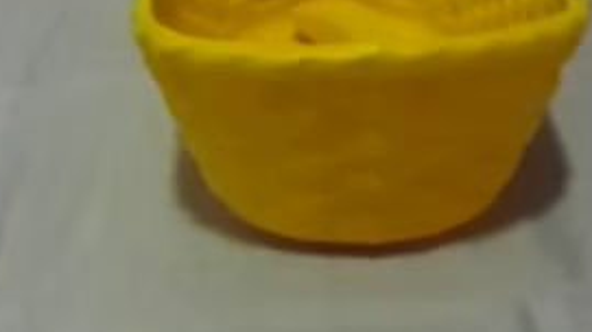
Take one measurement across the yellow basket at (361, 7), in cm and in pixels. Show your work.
Real size ≈ 15.8 cm
Edges: (147, 57), (566, 57)
Size in pixels = 566 − 147 = 419 px
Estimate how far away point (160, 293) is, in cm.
34.9
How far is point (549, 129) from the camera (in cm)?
42.7
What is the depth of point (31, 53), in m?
0.478
